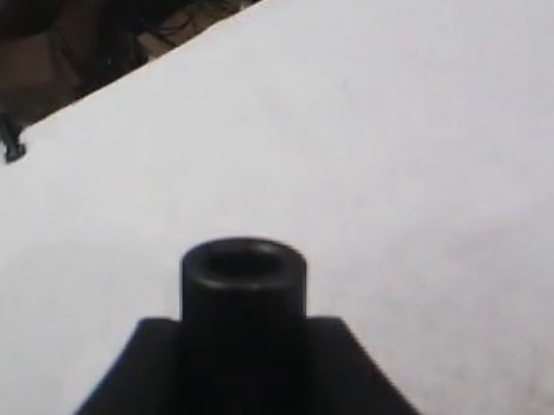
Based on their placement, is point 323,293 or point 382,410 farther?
point 323,293

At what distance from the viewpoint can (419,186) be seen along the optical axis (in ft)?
1.81

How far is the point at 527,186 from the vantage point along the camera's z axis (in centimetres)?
52.2

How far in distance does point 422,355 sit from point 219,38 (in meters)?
0.43

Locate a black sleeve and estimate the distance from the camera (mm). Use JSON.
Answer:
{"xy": [243, 287], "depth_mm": 102}

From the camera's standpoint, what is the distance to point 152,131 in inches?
27.94

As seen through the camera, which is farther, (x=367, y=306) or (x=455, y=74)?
(x=455, y=74)

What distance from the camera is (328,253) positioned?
1.767ft

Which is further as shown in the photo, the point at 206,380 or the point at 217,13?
the point at 217,13

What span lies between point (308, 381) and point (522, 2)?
0.62m

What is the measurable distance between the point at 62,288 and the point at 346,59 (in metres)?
0.30

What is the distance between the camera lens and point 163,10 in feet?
6.35

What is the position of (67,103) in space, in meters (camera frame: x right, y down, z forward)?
(-0.540, -0.268, 2.040)

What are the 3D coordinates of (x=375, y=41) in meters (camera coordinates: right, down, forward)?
(0.085, -0.144, 0.691)

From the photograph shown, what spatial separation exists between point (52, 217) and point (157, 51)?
48.08 inches

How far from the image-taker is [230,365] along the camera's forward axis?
106 millimetres

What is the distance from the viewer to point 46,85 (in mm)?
2000

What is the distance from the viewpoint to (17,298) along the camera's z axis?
61.1 centimetres
